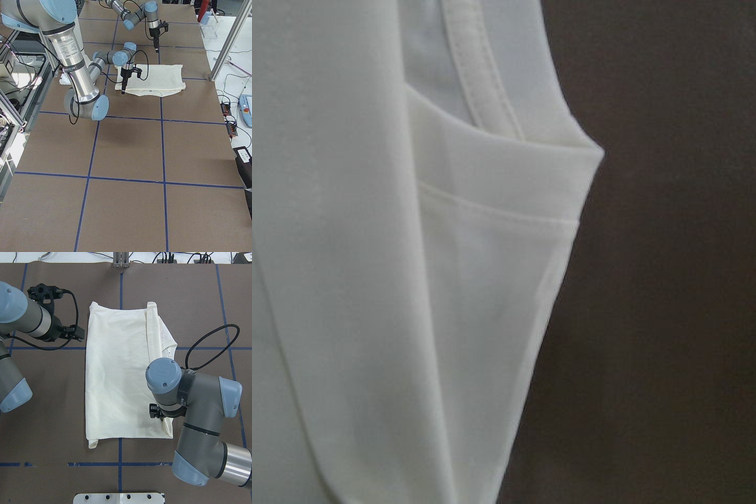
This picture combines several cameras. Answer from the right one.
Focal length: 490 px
I want to know how far the surface at 461,392 is from the camera. I need it in centimeters. Reply in plain English.
Answer: The surface at 461,392 has a depth from the camera of 14.8 cm.
What distance separates the surface at 718,289 from the camera (centimeters)? Reply in plain English.
Answer: Measured from the camera, the surface at 718,289 is 17.0 cm away.
Give me the range from the camera to the surface at 576,174. I need it in centimeters. Reply in plain English.
Answer: Measured from the camera, the surface at 576,174 is 14.9 cm away.
depth of the surface at 534,153
I need it in centimeters. Reply in plain English.
Answer: The surface at 534,153 sits 14.4 cm from the camera.
In this picture, how far from the camera is the surface at 564,224 (centimeters)? Reply in plain English.
Answer: From where the picture was taken, the surface at 564,224 is about 15.0 cm away.
Please estimate how far the surface at 564,224 lies from the surface at 534,153. I need it in centimeters. Reply in plain English.
Answer: The 3D distance between the surface at 564,224 and the surface at 534,153 comes to 2.4 cm.
How much is the distance from the surface at 576,174 to the surface at 461,392 (centimeters)? Reply in plain English.
Answer: A straight line from the surface at 576,174 to the surface at 461,392 would be 7.5 cm long.
